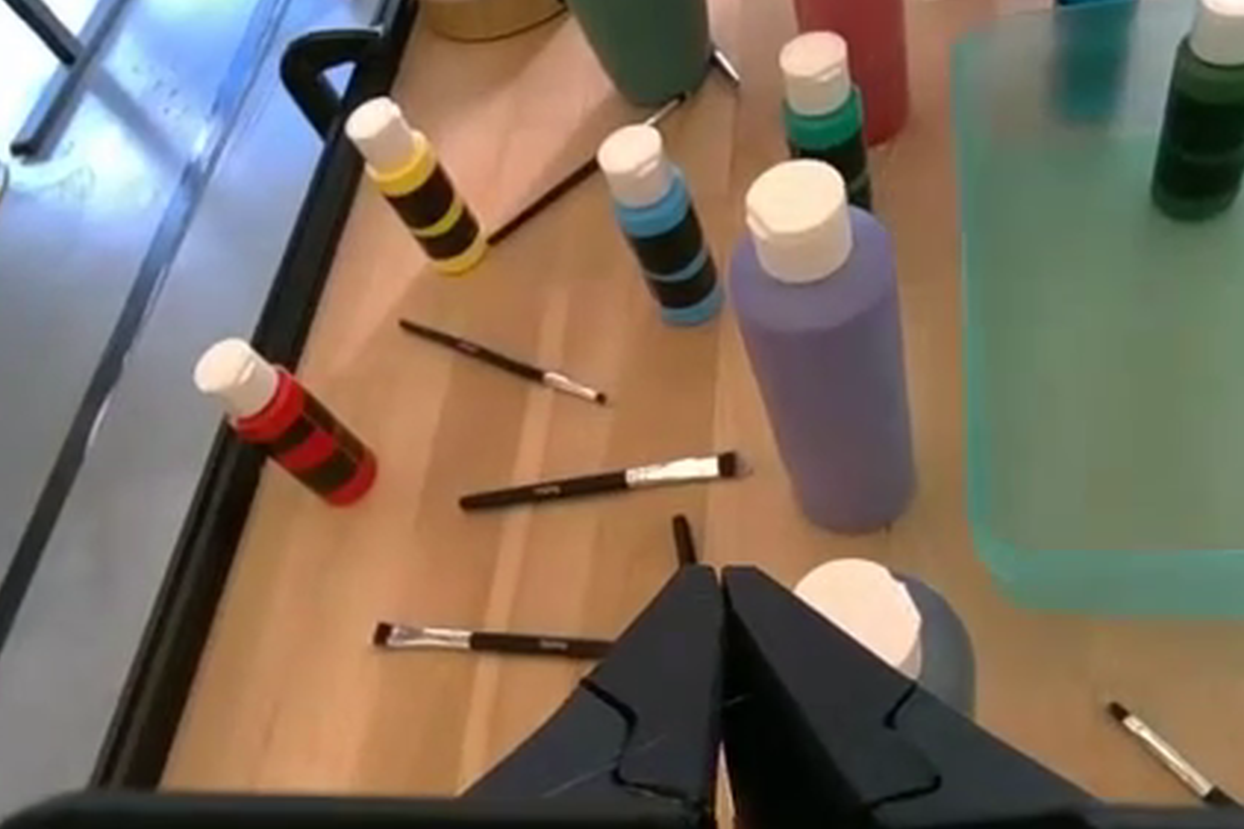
1. If the yellow striped bottle at (410, 177) is tapped gently on its left side as the camera sees it, so it shifts a bit, are the white cylinder at (795, 198) and the yellow striped bottle at (410, 177) further apart or closer together afterwards?
closer together
2. Which appears later when sweeping across the photo from right to left, the yellow striped bottle at (410, 177) or the white cylinder at (795, 198)?
the yellow striped bottle
